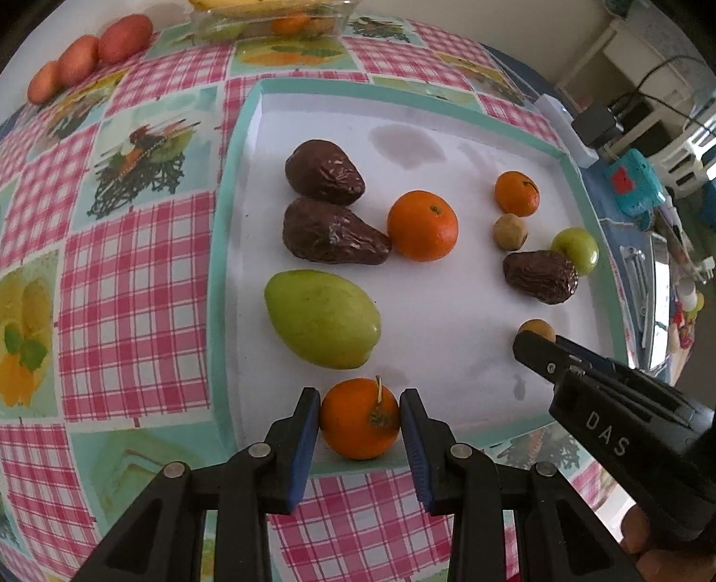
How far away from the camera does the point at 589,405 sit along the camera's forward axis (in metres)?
0.063

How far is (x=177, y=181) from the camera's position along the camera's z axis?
15.3 cm

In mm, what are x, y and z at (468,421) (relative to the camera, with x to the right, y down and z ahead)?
(65, 75, 148)

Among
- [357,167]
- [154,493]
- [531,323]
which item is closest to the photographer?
[154,493]

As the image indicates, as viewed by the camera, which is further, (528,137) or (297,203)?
(528,137)

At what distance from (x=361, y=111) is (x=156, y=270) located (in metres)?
0.181

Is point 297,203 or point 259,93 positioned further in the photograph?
point 259,93

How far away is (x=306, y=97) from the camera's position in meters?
0.176

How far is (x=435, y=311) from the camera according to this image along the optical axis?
0.161m

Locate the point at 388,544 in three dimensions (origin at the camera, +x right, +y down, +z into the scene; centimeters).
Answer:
(1.7, 13.8, 11.3)

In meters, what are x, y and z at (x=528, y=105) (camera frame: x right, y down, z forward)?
(0.225, -0.256, 0.279)

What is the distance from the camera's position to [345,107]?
0.189 metres

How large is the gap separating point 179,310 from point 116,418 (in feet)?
0.242

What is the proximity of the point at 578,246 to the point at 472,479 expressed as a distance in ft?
0.640

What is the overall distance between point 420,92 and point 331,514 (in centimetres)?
32.8

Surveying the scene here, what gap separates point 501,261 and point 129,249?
0.243 meters

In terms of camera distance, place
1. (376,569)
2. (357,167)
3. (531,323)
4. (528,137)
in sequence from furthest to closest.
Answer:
1. (528,137)
2. (357,167)
3. (531,323)
4. (376,569)

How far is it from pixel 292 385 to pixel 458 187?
17.4 cm

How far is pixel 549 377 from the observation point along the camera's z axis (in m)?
0.121

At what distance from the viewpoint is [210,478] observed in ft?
0.199

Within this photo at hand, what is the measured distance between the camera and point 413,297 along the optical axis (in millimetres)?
160

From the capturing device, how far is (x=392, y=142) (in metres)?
0.195

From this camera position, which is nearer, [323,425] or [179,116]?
[323,425]
